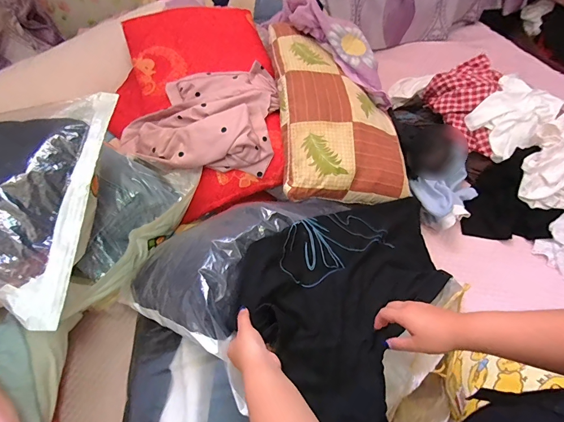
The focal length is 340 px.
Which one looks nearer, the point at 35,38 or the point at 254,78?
the point at 254,78

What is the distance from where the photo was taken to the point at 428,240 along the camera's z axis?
0.894 m

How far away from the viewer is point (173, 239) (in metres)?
0.709

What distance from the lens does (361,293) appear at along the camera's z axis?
2.053 feet

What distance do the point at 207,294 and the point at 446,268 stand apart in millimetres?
625

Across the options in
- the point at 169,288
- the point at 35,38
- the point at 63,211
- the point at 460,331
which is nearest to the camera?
the point at 460,331

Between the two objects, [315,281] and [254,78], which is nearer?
[315,281]

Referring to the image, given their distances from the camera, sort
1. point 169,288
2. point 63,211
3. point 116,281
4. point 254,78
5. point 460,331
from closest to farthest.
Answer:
point 460,331, point 63,211, point 169,288, point 116,281, point 254,78

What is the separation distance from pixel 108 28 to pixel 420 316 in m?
1.337

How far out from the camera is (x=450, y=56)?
129.3 cm

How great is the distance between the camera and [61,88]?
3.475 feet

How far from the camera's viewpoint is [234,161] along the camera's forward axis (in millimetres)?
791

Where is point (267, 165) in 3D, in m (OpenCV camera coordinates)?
(-0.034, -0.109, 0.806)

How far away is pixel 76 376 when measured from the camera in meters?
0.731

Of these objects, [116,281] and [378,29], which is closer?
[116,281]

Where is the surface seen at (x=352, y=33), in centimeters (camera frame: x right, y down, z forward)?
(18.6, -46.9, 88.8)

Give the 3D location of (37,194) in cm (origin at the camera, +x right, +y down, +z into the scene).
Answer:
(-38.1, -2.6, 52.7)

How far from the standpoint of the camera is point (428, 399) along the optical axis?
2.205 ft

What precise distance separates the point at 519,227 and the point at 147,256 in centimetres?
94.0

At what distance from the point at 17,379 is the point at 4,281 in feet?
0.863

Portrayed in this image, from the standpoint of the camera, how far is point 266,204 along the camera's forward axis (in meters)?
0.682

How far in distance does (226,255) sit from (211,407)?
0.257 m

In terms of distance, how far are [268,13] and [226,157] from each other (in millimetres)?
798
